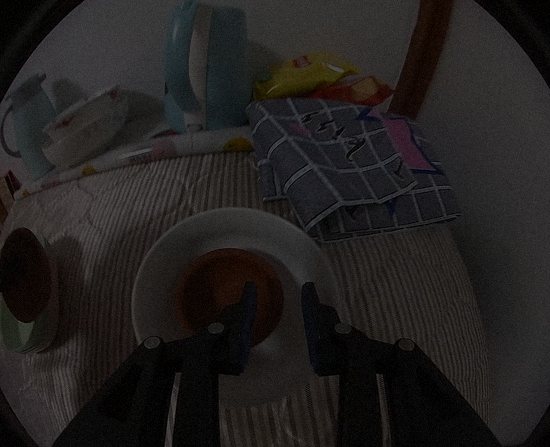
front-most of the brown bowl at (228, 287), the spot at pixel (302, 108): the brown bowl at (228, 287)
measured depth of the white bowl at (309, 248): 13.2 cm
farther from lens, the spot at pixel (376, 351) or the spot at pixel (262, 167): the spot at pixel (262, 167)
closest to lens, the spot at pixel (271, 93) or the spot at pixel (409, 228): the spot at pixel (409, 228)
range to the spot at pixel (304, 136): 20.8 cm
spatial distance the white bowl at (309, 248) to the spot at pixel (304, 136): 13.6 cm
